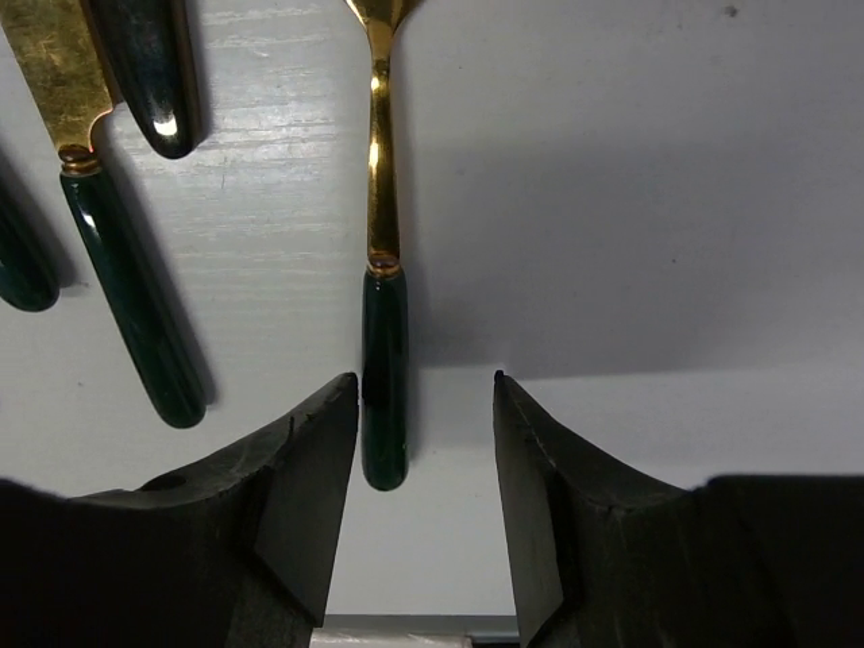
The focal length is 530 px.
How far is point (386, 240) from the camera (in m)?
0.125
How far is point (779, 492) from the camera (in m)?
0.033
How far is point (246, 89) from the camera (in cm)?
10.9
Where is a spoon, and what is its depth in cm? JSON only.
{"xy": [385, 296], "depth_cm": 13.2}
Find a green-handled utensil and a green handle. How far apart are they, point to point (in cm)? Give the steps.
Green-handled utensil: at (46, 30), depth: about 10.1 cm
Green handle: at (137, 300), depth: about 13.6 cm
Difference across the image: about 5.1 cm
Depth difference = 13.6 - 10.1 = 3.5 cm
Distance = sqrt(difference across the image^2 + depth difference^2) = sqrt(5.1^2 + 3.5^2) = 6.2 cm
